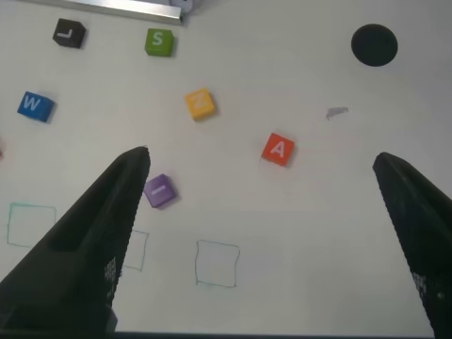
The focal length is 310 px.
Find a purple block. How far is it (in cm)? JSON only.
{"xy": [159, 192], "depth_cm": 35.3}
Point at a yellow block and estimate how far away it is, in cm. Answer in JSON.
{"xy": [199, 102], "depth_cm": 36.8}
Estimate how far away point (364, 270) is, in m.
0.351
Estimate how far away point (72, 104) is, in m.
0.388
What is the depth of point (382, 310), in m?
0.344
